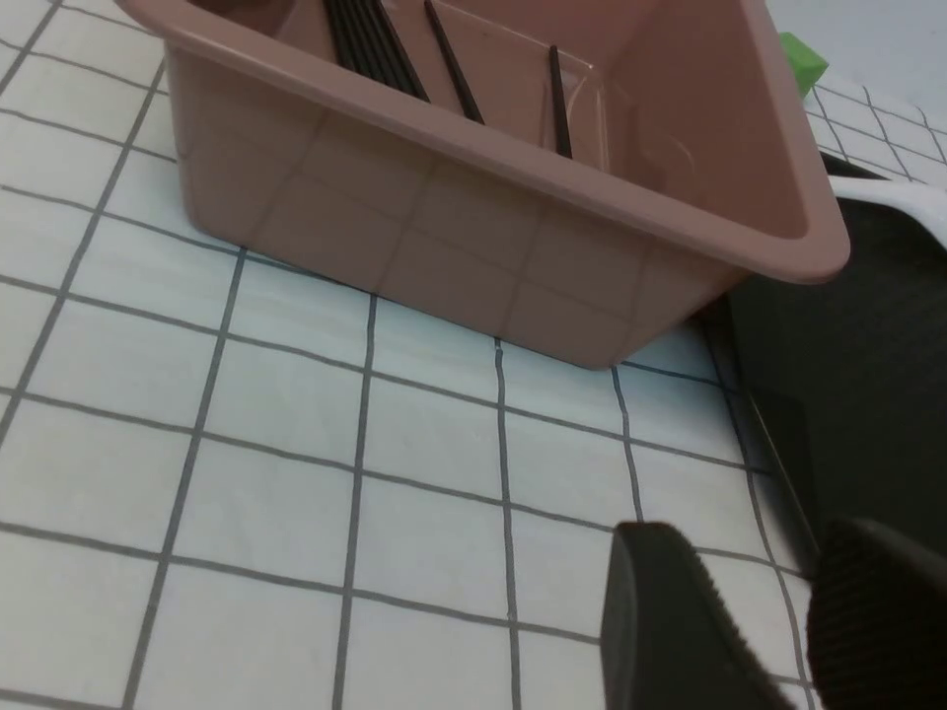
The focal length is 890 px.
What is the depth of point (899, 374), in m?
0.39
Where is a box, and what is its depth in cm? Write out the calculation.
Location: (461, 227)
Opposite edges: (182, 184), (830, 184)
Size in the image = 830 - 182 = 648 px
True size: about 19.7 cm
Depth = focal length * true size / size in the image = 890 * 19.7 / 648 = 27.1 cm
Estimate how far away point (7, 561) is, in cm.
20.5
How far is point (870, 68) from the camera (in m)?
0.62
